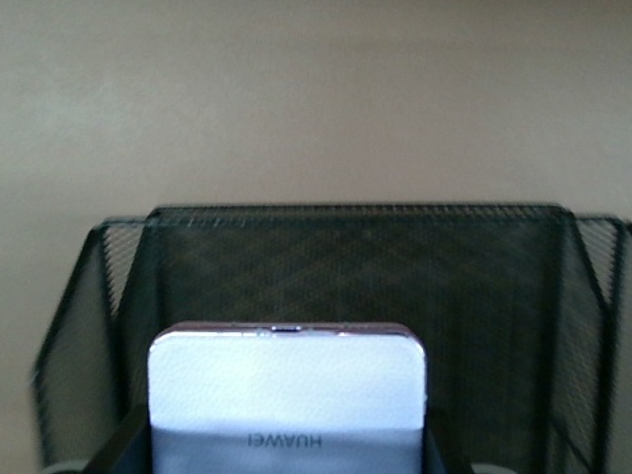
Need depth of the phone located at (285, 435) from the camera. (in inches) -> 5.6
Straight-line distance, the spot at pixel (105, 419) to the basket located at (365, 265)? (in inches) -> 6.2
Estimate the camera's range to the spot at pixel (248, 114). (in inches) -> 11.5
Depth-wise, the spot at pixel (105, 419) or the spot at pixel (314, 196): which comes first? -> spot at pixel (105, 419)
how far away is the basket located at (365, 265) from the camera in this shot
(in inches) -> 11.8
